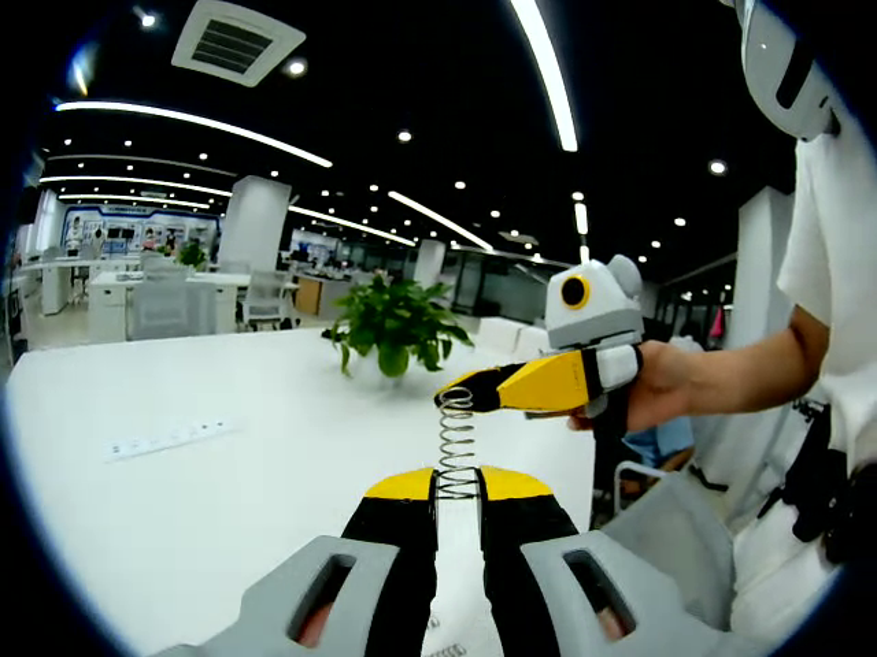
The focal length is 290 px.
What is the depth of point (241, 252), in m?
4.283
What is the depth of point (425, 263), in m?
5.653
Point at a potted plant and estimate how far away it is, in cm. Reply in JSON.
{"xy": [398, 320], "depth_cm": 65.1}
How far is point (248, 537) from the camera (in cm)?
21.0
